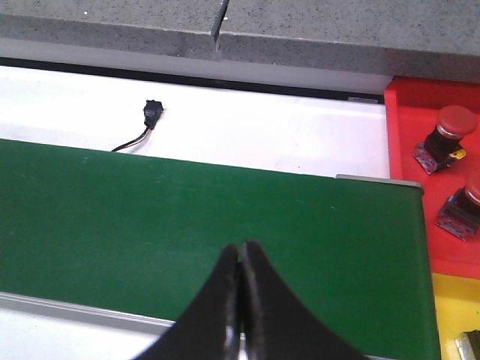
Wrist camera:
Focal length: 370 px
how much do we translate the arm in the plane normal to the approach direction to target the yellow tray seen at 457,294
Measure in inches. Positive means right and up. [7.8, -6.1]
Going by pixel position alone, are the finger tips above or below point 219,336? above
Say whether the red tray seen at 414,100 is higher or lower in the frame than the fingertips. higher
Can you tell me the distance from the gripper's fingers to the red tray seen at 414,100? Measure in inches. 17.1
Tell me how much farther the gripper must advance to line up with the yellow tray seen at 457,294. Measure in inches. 7.3
